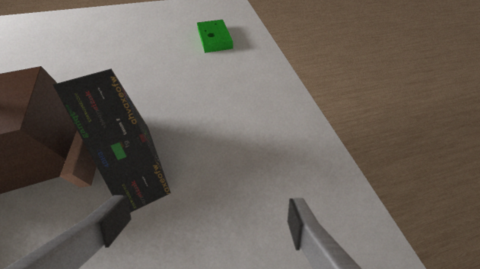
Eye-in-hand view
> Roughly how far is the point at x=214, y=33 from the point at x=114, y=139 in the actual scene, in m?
0.247
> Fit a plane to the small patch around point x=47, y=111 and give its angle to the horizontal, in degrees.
90
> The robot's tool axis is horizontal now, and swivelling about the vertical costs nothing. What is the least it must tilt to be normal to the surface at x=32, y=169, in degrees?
0
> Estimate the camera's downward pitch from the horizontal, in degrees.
54
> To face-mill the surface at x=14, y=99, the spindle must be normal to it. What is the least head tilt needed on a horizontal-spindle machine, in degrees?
90
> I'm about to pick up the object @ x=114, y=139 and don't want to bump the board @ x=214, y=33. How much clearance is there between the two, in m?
0.161
